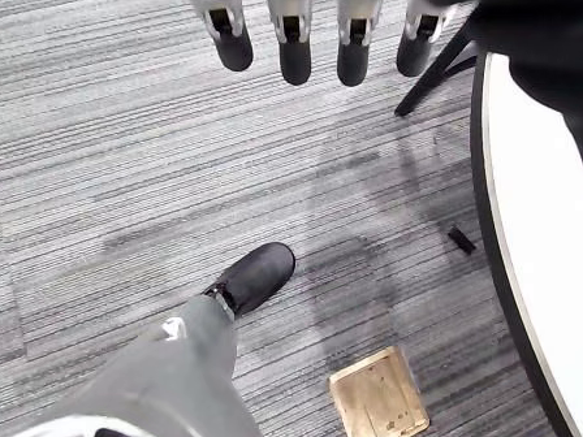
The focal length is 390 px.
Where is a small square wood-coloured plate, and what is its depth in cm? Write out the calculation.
Position in the image: (379, 403)
Endpoints: (341, 418), (417, 387)
Size in the image = √((417 − 341)² + (418 − 387)²) = 82 px
Actual size ≈ 10.9 cm
Depth = focal length × actual size ÷ size in the image = 390 × 10.9 ÷ 82 = 51.8 cm
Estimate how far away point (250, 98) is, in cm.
62.1
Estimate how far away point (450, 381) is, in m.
0.541
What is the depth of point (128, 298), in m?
0.522
